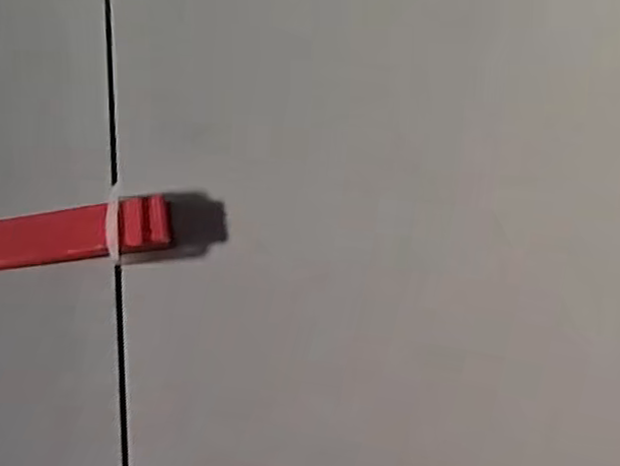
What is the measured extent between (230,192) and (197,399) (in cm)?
8.9

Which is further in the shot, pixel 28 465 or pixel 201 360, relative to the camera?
pixel 201 360

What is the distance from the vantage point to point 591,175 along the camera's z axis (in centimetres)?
38.3

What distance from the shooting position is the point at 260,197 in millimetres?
310

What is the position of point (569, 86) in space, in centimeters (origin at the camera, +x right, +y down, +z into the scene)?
(14.1, -8.0, 37.5)

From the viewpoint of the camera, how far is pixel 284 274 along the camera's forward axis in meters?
0.319

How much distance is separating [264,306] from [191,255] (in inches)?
1.67

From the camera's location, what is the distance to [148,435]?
0.285 metres

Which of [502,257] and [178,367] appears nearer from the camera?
[178,367]

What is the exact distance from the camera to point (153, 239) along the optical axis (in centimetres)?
28.0

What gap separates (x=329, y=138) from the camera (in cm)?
32.3

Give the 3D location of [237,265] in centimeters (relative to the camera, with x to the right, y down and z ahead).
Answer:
(-3.1, 1.4, 30.7)

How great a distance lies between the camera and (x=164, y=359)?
287 millimetres

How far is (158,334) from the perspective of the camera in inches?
11.24

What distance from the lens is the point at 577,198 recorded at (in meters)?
0.383

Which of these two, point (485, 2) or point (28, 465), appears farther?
point (485, 2)

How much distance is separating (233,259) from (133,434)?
81mm

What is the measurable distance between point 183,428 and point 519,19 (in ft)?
0.876

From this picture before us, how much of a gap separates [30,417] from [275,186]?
0.440 ft

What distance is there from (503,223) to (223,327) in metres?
0.159

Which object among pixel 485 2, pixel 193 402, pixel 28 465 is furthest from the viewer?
pixel 485 2

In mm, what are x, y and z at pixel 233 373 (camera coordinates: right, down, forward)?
(-33, 61, 308)

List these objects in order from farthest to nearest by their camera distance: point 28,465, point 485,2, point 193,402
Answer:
point 485,2 > point 193,402 > point 28,465
